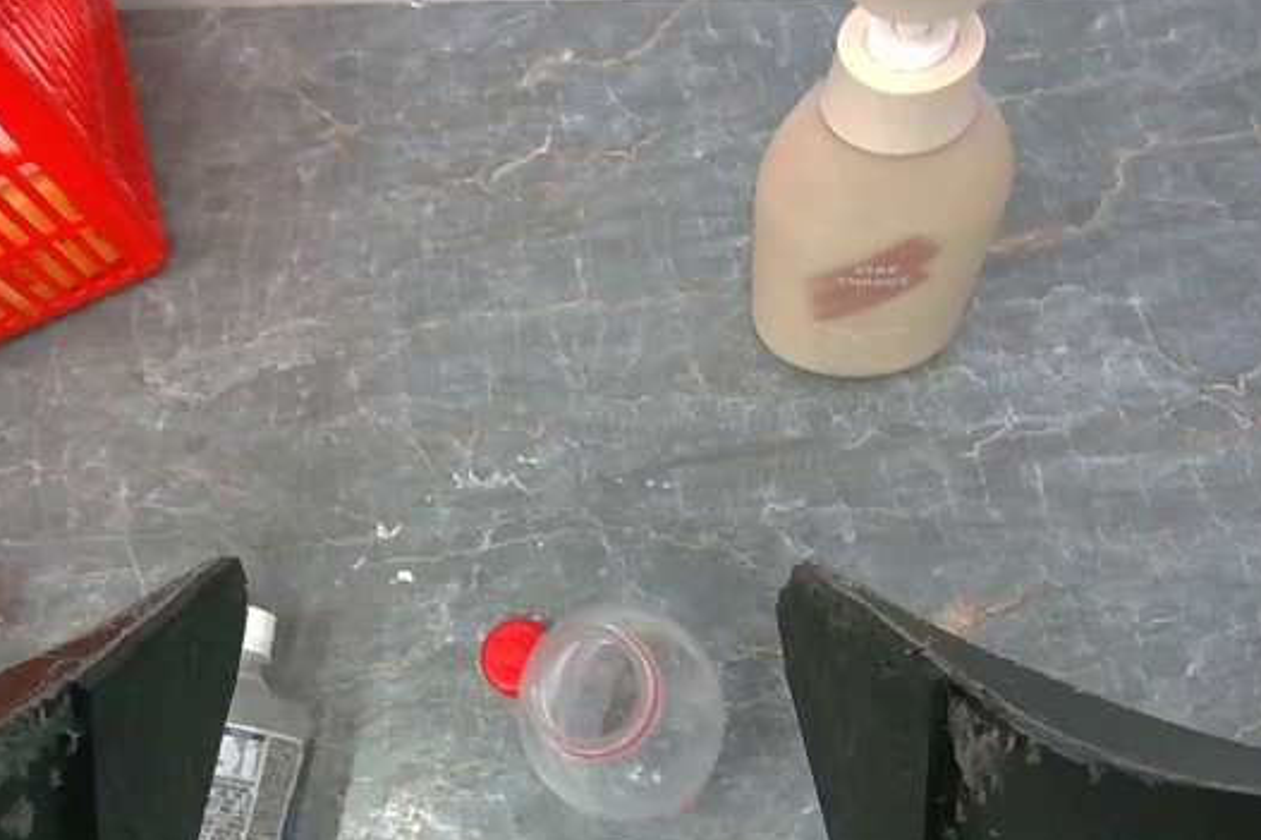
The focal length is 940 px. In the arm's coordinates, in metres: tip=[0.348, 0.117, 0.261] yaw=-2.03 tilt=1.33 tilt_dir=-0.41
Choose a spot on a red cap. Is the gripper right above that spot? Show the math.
Red cap: pixel (513, 637)
Spot straight below the gripper: (655, 774)
Error right in the image ~ -0.054 m
Error up in the image ~ 0.055 m
Image right, in the arm's axes = (cos(yaw), sin(yaw)) = (cos(-2.03), sin(-2.03)) = (-0.443, -0.896)
Image up, in the arm's axes = (-sin(yaw), cos(yaw)) = (0.896, -0.443)
Move = error right * image right + error up * image up = -0.054 * (-0.443, -0.896) + 0.055 * (0.896, -0.443) = (0.073, 0.024) m
Target = tip + move = (0.348, 0.117) + (0.073, 0.024) = (0.421, 0.141) m
Distance to move = sqrt(0.073**2 + 0.024**2) = 0.077 m
Lined up (within 0.02 m)? 0.077 >= 0.02, so no
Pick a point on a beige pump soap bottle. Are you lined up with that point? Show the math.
Beige pump soap bottle: pixel (891, 168)
Spot straight below the gripper: (655, 774)
Error right in the image ~ 0.100 m
Error up in the image ~ 0.162 m
Image right, in the arm's axes = (cos(yaw), sin(yaw)) = (cos(-2.03), sin(-2.03)) = (-0.443, -0.896)
Image up, in the arm's axes = (-sin(yaw), cos(yaw)) = (0.896, -0.443)
Move = error right * image right + error up * image up = 0.100 * (-0.443, -0.896) + 0.162 * (0.896, -0.443) = (0.101, -0.161) m
Target = tip + move = (0.348, 0.117) + (0.101, -0.161) = (0.449, -0.044) m
Distance to move = sqrt(0.101**2 + (-0.161)**2) = 0.190 m
Lined up (within 0.02 m)? 0.190 >= 0.02, so no
